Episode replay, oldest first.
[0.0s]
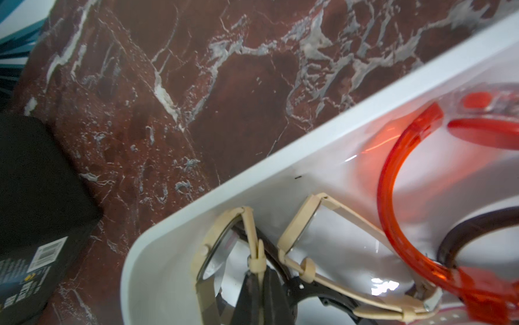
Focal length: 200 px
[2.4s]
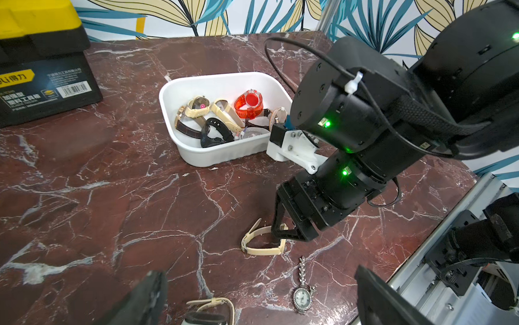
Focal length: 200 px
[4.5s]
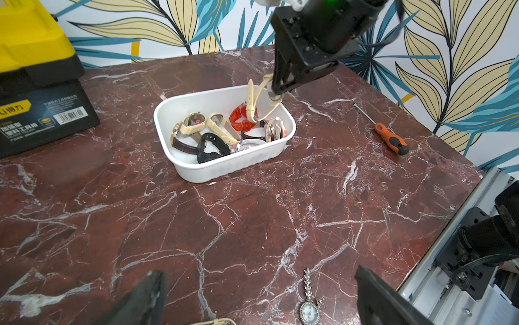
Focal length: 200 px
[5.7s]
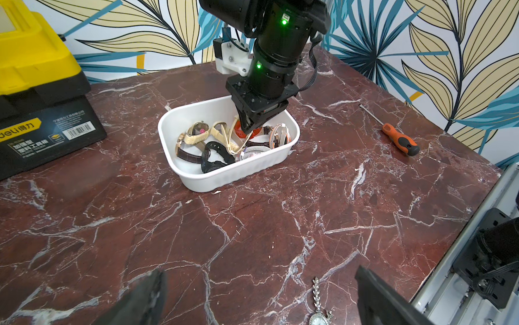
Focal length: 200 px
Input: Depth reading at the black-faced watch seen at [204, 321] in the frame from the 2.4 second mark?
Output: Estimated at 21.3 cm.
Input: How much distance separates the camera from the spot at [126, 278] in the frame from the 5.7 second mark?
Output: Maybe 26.2 cm.
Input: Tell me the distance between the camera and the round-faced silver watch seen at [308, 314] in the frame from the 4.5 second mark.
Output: Somewhere near 25.9 cm.
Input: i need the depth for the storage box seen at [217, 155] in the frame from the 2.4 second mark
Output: It's 32.7 cm away.
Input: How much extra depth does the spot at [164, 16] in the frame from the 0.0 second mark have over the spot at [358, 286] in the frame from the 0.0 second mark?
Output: Estimated 3.7 cm.
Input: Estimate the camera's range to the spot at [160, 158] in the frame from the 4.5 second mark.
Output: Depth: 36.9 cm.
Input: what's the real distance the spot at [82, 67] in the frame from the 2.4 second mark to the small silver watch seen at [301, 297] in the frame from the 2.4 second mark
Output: Somewhere around 47.4 cm.
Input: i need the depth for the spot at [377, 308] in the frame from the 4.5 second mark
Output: Depth: 7.7 cm.
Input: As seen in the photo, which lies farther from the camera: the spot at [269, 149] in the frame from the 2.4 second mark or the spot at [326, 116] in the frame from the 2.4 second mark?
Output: The spot at [269, 149] in the frame from the 2.4 second mark sits farther back.
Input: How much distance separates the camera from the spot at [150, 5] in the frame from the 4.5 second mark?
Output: 49.6 cm or so.
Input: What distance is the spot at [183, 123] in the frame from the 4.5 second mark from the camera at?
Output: 36.5 cm.
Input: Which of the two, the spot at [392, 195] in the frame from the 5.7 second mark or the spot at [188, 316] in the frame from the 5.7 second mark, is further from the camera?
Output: Farther: the spot at [392, 195] in the frame from the 5.7 second mark
